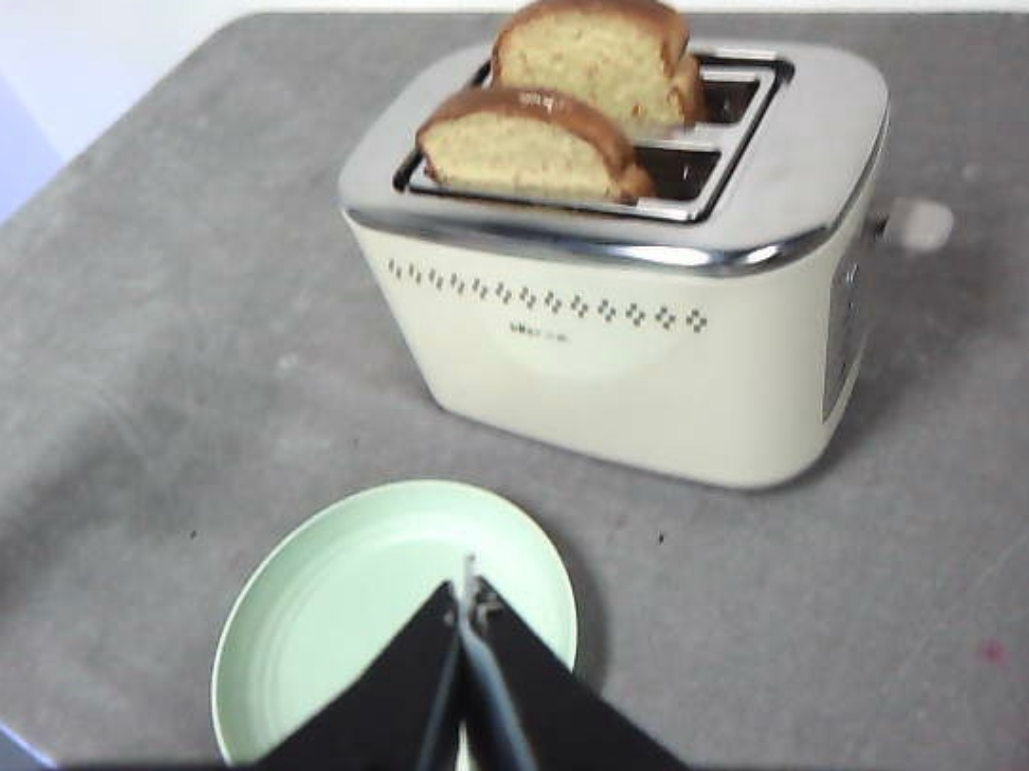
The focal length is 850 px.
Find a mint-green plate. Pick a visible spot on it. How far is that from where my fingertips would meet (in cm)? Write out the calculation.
Where the fingertips would meet: at (465, 601), depth ≈ 13.4 cm
Mint-green plate: at (385, 601), depth ≈ 48.7 cm
Ahead = object depth - fingertip depth = 48.7 - 13.4 = 35.3 cm
Right of the fingertips ≈ -4.6 cm
Down from the fingertips ≈ 6.8 cm
Straight-line distance = sqrt(ahead^2 + right^2 + down^2) = sqrt(35.3^2 + (-4.6)^2 + 6.8^2) = 36.2 cm
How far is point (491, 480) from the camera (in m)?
0.523
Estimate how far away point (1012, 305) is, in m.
0.495
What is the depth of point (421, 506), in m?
0.503
